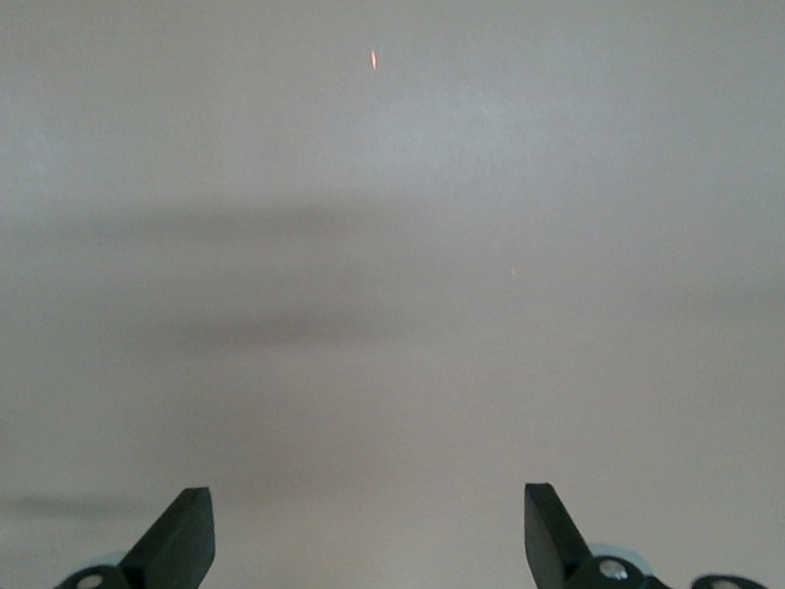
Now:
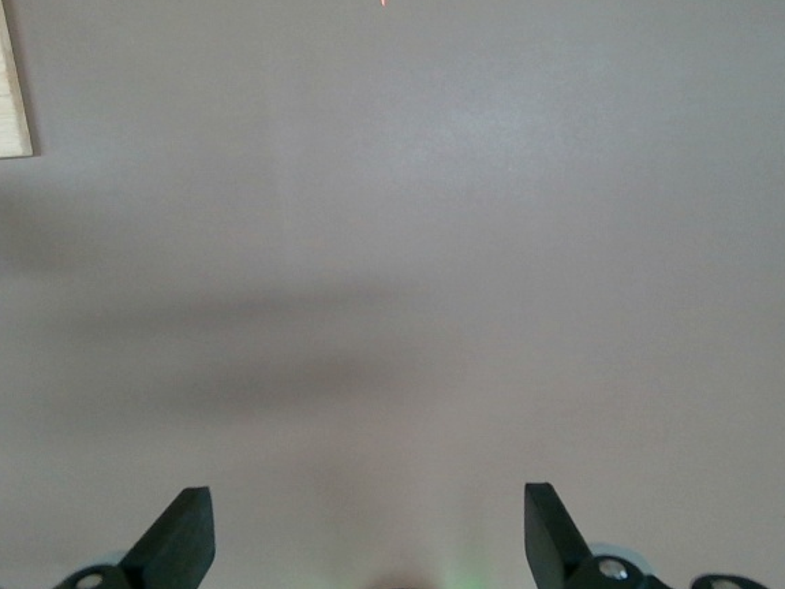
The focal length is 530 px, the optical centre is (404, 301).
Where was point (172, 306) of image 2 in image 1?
[93, 409]
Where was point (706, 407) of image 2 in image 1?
[705, 538]
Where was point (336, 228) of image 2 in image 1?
[298, 330]
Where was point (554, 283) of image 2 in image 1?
[551, 403]
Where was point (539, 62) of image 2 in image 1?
[555, 151]
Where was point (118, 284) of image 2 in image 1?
[23, 381]
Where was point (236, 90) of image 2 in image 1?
[179, 158]
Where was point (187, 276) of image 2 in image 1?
[112, 376]
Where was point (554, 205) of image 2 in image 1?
[559, 317]
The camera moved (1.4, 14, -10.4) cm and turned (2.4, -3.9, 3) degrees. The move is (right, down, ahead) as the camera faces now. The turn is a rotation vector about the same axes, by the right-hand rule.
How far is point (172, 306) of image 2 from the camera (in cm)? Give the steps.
In image 1: (93, 409)
Lens distortion: small
Without the rotation = (93, 409) rotated by (-2.4, 3.9, -3) degrees = (143, 443)
Parallax in y = 443 - 306 = 137 px
Pixels from centre = 443 - 301 = 142 px
Depth = (focal length · move down - pixels from centre · move ahead) / parallax = (530 · 14 - 142 · (-10.4)) / 137 = (7420 - (-1476.8)) / 137 = 8896.8 / 137 = 64.9 cm
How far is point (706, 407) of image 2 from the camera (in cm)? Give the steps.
In image 1: (705, 538)
Lens distortion: small
Without the rotation = (705, 538) rotated by (-2.4, 3.9, -3) degrees = (775, 558)
Parallax in y = 558 - 407 = 151 px
Pixels from centre = 558 - 301 = 257 px
Depth = (focal length · move down - pixels from centre · move ahead) / parallax = (530 · 14 - 257 · (-10.4)) / 151 = (7420 - (-2672.8)) / 151 = 10092.8 / 151 = 66.8 cm
